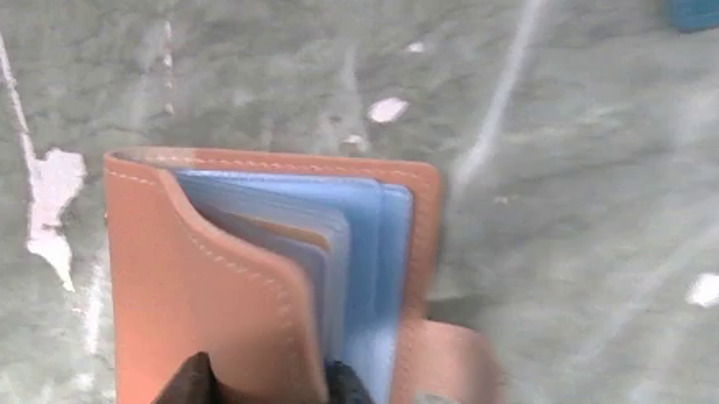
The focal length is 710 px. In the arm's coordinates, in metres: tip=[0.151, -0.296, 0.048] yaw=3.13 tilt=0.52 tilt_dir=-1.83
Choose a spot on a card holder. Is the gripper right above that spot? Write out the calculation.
Card holder: at (210, 296)
Spot straight below the gripper: (279, 376)
Error right in the image ≈ -0.013 m
Error up in the image ≈ 0.024 m
Image right, in the arm's axes = (cos(yaw), sin(yaw)) = (cos(3.13), sin(3.13)) = (-1.000, 0.012)
Image up, in the arm's axes = (-sin(yaw), cos(yaw)) = (-0.012, -1.000)
Move = error right × image right + error up × image up = -0.013 × (-1.000, 0.012) + 0.024 × (-0.012, -1.000) = (0.013, -0.024) m
Goal = tip + move = (0.151, -0.296) + (0.013, -0.024) = (0.164, -0.320) m
Length of the move = √(0.013² + (-0.024)²) = 0.027 m
Lined up (within 0.02 m)? 0.027 ≥ 0.02, so no
